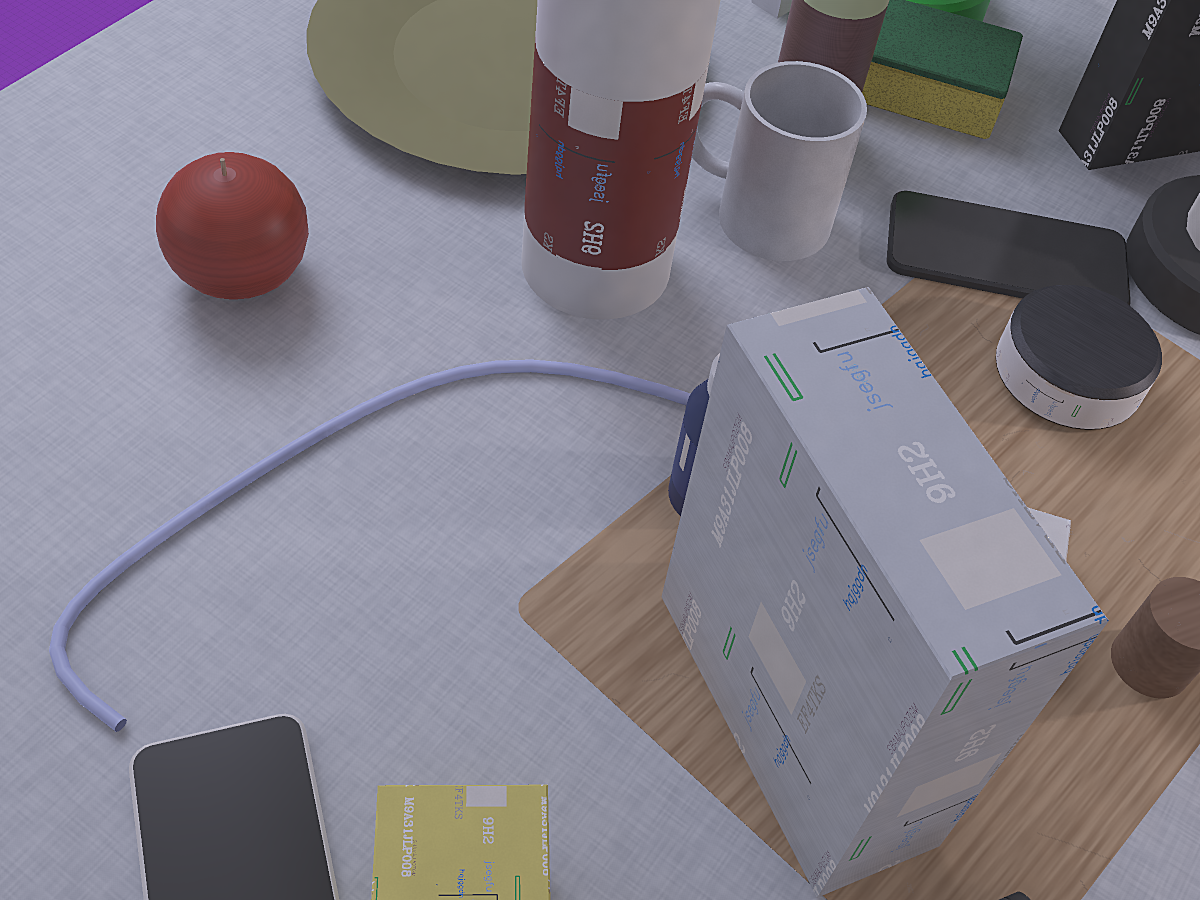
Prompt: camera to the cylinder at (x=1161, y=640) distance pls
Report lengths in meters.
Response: 0.64 m

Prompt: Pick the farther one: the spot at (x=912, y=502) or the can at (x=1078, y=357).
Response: The can at (x=1078, y=357)

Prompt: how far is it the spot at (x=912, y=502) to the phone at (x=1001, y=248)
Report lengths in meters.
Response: 0.41 m

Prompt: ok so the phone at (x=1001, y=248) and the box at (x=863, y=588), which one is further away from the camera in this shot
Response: The phone

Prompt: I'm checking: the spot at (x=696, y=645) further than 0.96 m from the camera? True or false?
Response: False

